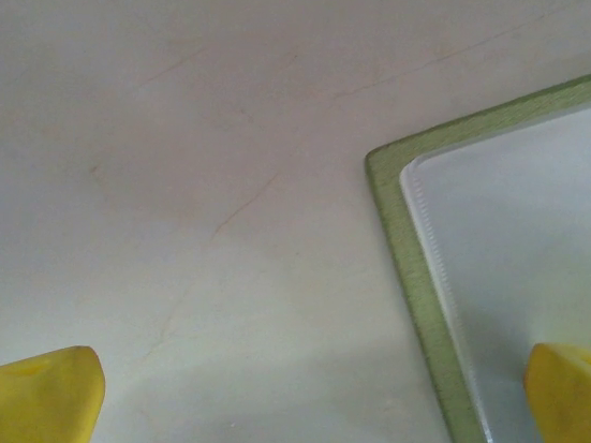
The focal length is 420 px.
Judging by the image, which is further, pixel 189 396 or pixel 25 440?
pixel 189 396

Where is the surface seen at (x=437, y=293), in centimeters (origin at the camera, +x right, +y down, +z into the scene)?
(3.6, 1.8, 10.8)

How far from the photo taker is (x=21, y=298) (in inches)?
5.77

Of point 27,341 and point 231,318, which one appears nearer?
point 231,318

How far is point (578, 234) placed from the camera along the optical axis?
0.10m

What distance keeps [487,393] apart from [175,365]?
9.0 centimetres

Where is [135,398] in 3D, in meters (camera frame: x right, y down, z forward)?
(-0.052, 0.057, 0.138)

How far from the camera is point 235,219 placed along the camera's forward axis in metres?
0.12

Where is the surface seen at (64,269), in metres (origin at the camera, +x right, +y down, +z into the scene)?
(-0.076, 0.016, 0.140)

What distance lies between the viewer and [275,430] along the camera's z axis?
125mm

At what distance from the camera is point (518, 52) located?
96 mm

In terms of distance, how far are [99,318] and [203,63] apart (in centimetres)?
8.7

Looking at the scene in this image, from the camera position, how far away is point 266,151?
116 millimetres

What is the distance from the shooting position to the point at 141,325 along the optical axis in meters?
0.13

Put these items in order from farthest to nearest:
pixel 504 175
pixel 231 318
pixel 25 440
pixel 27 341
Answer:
pixel 27 341 > pixel 231 318 > pixel 504 175 > pixel 25 440

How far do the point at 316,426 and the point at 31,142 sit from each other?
4.96 inches

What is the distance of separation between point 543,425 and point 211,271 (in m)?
0.09

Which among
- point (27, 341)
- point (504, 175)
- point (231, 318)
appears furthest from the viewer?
point (27, 341)

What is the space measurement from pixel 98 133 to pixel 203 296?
0.196ft

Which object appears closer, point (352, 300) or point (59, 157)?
point (352, 300)

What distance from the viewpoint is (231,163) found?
4.69 inches

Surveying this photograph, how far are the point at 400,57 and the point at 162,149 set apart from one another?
0.235 ft

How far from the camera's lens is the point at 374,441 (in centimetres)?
11.7
